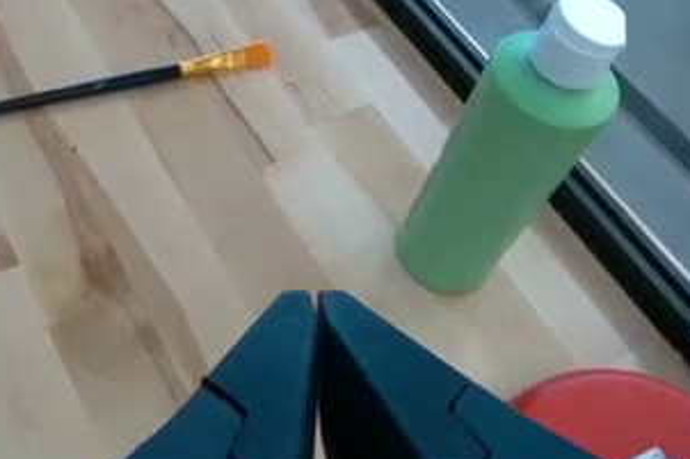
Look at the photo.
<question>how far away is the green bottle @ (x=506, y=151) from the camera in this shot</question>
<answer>0.29 metres</answer>
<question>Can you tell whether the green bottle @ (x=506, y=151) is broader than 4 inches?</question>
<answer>Nope</answer>
